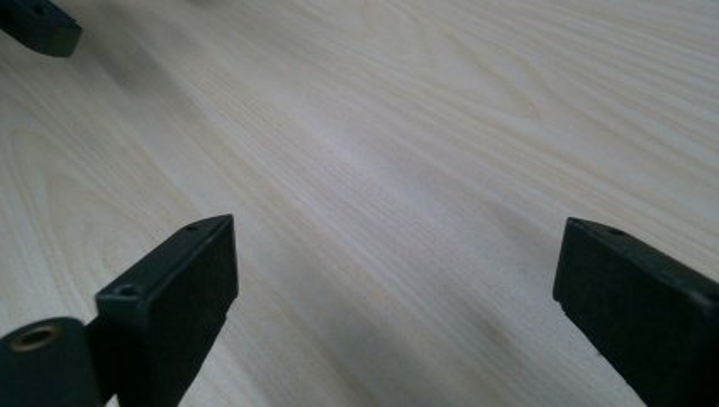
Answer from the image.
- greater camera distance (the surface at (338, 385), the surface at (412, 150)): The surface at (412, 150)
- the surface at (258, 375) camera distance: 4.8 in
- nearer of the surface at (557, 290) and the surface at (619, 75): The surface at (557, 290)
- distance camera to the surface at (599, 316): 3.1 in
